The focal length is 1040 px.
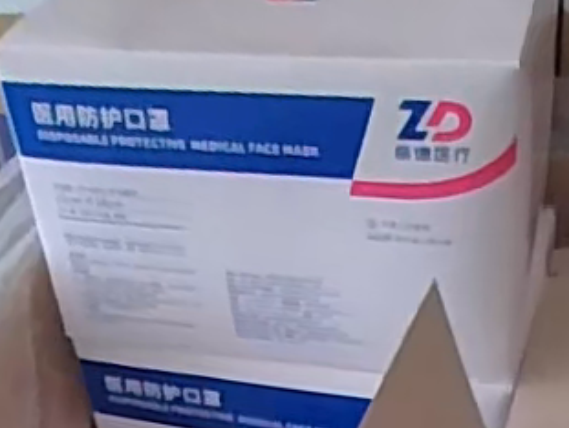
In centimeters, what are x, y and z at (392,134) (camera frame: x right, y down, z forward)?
(5.0, -3.7, 48.1)

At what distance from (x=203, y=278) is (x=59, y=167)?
0.313 feet

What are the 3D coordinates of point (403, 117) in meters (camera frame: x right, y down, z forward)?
(0.054, -0.044, 0.476)

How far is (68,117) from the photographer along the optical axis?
53.3 cm

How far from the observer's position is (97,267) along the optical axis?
580 millimetres

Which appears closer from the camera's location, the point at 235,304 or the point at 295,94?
the point at 295,94

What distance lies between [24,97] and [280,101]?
13.5cm

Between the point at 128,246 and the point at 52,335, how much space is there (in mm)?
94

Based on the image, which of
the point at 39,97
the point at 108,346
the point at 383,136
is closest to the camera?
the point at 383,136

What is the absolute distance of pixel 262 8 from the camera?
1.838 ft

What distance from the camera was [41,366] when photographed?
60.6 cm

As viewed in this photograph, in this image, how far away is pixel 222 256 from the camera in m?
0.551

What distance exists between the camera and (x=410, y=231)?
19.91 inches

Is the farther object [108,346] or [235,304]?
[108,346]

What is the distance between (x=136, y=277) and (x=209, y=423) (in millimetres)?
108

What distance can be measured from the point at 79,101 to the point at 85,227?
0.248 feet

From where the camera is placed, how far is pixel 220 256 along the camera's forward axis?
552 millimetres

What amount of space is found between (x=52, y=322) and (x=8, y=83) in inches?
6.06

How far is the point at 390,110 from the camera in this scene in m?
0.476

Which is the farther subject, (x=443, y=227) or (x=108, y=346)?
(x=108, y=346)

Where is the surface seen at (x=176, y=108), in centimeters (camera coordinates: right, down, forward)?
(-5.2, -5.1, 51.3)

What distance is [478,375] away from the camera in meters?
0.538

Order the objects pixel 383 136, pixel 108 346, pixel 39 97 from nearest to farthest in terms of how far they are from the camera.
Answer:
pixel 383 136, pixel 39 97, pixel 108 346
